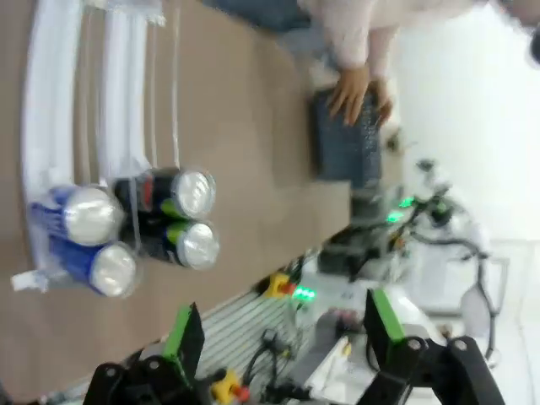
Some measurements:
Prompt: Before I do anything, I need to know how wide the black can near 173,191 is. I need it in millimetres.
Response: Approximately 50 millimetres

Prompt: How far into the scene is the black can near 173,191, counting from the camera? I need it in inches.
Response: Approximately 11.6 inches

